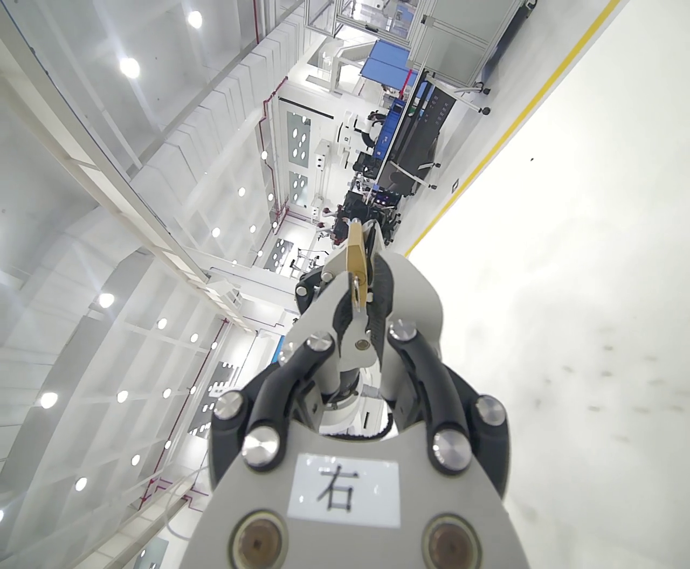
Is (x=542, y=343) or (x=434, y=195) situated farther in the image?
(x=434, y=195)

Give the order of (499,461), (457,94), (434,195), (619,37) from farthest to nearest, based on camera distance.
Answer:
1. (434,195)
2. (457,94)
3. (619,37)
4. (499,461)

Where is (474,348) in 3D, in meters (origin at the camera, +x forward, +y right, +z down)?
(0.313, 0.151, 0.100)

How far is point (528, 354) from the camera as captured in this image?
23.2cm

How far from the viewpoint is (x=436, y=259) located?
1.674ft

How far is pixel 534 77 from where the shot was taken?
164.0cm

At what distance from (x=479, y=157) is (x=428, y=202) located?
1.036 meters

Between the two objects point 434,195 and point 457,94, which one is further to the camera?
point 434,195

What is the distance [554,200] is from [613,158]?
0.060 meters

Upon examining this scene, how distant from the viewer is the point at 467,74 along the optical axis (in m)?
2.388

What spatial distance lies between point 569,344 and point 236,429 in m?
0.240

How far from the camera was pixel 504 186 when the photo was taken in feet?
1.161

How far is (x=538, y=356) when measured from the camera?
0.220 metres

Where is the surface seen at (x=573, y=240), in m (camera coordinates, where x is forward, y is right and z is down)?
(0.222, 0.195, -0.023)

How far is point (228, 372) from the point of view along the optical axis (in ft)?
20.100

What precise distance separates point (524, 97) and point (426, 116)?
0.961m

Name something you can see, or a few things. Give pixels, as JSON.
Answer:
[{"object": "key", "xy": [357, 293]}]

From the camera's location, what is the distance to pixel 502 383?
0.252 meters
